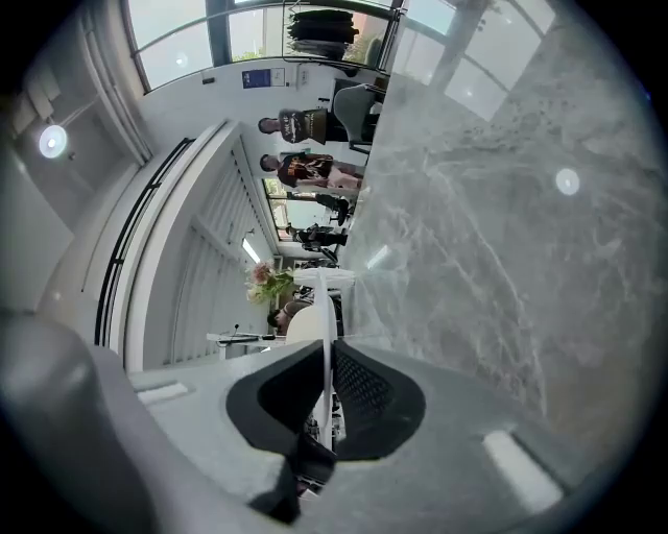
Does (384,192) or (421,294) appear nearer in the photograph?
(421,294)

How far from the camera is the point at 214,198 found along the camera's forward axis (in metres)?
2.28

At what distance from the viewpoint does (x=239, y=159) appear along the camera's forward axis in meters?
2.69

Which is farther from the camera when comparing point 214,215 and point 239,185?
point 239,185

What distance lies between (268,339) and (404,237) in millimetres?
1269

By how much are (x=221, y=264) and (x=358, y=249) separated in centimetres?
312.5

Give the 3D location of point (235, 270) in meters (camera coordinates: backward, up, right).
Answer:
(-3.301, -0.113, -2.203)

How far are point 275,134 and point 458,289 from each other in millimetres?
3278

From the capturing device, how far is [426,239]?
206mm

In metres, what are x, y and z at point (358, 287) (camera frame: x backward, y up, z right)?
(-0.513, -0.071, 0.089)

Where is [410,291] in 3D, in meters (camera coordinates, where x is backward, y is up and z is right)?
(-0.238, -0.042, 0.128)

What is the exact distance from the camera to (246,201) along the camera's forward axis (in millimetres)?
3625

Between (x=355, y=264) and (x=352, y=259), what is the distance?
0.04 m

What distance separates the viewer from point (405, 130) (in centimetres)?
22.7

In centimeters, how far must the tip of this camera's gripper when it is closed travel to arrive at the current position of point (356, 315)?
43.7

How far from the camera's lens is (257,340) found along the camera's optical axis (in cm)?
110.6

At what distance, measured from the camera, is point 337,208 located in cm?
378.5

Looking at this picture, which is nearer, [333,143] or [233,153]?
[333,143]

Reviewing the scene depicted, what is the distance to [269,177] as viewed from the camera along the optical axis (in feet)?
10.89

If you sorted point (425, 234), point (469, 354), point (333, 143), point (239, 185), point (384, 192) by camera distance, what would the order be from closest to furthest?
point (469, 354)
point (425, 234)
point (384, 192)
point (333, 143)
point (239, 185)

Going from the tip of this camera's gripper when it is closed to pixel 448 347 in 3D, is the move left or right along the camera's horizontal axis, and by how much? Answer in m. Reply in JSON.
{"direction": "right", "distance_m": 0.145}

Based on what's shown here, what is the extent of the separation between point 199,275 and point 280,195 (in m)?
3.09

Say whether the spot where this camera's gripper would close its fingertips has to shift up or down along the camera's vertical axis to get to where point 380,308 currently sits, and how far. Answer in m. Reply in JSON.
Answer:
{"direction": "down", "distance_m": 0.044}

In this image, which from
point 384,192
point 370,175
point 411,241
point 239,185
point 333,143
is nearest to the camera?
point 411,241

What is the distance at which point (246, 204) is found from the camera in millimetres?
3661

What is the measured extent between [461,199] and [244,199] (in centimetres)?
437.9

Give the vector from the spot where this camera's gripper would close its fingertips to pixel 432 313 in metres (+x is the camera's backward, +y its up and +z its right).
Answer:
(-0.079, -0.011, 0.142)
